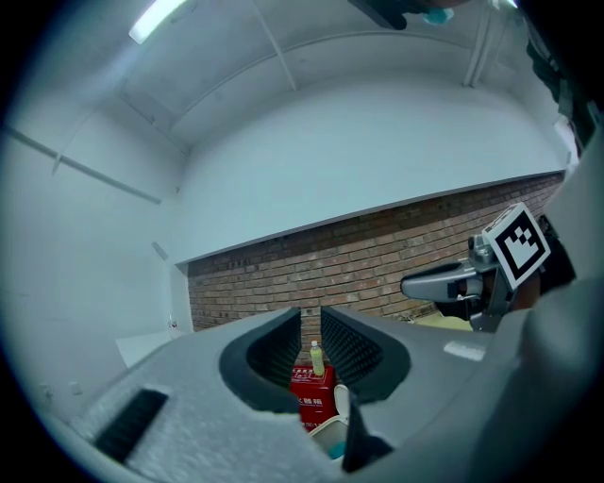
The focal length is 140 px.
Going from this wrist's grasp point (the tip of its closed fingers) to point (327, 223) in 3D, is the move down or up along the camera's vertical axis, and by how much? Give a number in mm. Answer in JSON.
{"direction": "up", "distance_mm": 151}

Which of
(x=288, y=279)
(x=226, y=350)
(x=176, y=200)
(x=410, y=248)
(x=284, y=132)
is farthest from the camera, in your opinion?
(x=176, y=200)

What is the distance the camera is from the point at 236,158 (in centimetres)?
112.6

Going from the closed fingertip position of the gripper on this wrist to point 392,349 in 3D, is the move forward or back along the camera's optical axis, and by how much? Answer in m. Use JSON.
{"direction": "back", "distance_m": 0.065}

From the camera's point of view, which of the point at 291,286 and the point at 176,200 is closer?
the point at 291,286

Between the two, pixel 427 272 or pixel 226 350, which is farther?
pixel 427 272

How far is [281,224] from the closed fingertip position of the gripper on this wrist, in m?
0.773

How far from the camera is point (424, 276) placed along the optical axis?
0.508 ft

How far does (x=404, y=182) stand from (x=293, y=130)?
92.2 cm

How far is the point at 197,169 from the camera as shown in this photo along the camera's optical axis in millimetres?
1323

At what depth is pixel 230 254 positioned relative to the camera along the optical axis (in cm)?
111.3

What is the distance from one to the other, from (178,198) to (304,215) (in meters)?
1.641

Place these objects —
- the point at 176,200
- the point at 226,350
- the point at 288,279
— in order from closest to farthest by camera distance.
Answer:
the point at 226,350 → the point at 288,279 → the point at 176,200

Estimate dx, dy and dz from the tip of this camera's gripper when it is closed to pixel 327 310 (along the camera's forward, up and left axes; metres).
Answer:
(-0.011, 0.000, -0.008)

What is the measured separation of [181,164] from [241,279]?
1.802 metres

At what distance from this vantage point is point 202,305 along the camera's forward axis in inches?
44.11

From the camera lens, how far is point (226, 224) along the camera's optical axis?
39.08 inches

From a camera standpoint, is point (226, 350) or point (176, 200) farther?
point (176, 200)

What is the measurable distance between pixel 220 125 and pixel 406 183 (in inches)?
86.15

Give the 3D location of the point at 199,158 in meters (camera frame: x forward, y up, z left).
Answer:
(1.374, 1.008, 1.307)

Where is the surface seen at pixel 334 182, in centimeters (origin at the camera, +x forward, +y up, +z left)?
(80.5, 34.0, -17.2)

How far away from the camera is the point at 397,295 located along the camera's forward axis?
0.711m

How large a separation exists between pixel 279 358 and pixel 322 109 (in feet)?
4.852

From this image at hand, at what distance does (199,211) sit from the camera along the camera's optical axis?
3.740 ft

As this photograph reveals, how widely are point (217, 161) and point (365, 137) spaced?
4.512 feet

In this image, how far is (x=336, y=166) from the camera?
0.821 metres

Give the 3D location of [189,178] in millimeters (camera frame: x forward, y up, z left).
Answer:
(1346, 729, 1391)
